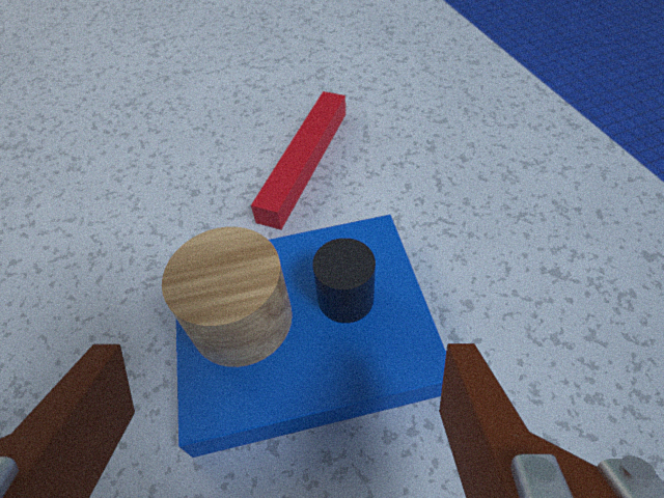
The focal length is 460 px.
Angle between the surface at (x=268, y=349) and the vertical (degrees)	1°
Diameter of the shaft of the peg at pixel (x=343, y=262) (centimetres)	2.2 cm
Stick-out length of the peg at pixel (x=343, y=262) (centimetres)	2.4 cm
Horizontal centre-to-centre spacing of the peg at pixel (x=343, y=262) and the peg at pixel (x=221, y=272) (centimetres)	4.0 cm
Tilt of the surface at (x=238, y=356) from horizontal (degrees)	90°
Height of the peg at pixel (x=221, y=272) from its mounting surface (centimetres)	3.1 cm
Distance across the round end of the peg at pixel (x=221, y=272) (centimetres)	3.8 cm
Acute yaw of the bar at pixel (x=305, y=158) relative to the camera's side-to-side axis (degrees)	69°
